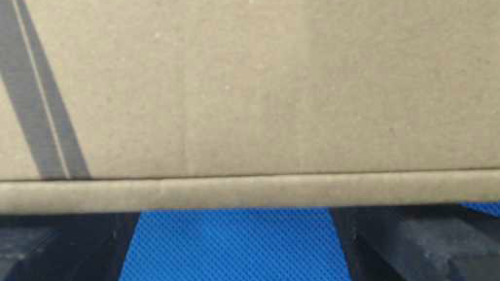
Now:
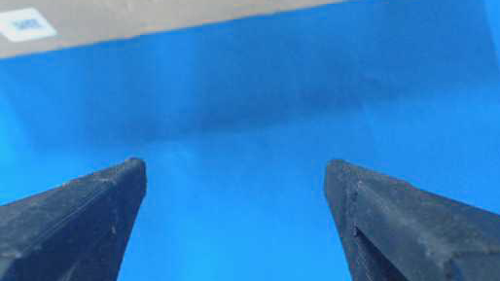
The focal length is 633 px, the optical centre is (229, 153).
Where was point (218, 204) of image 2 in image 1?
out of view
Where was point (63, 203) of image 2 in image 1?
on the gripper
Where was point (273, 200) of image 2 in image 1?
out of view
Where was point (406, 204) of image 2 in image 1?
on the gripper
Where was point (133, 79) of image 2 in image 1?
hidden
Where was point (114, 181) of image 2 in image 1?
moved
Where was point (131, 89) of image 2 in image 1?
hidden
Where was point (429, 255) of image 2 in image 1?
on the gripper
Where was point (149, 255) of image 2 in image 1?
out of view
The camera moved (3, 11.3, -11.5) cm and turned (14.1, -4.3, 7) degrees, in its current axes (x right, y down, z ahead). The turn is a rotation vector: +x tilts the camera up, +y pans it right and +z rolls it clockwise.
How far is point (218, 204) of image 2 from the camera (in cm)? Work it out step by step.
Same point in image 1: out of view, so can't triangulate
Depth by eye: about 27.8 cm
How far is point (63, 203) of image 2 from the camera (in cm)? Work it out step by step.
Same point in image 1: it moves with the camera, so can't triangulate
Depth by eye: about 11.2 cm
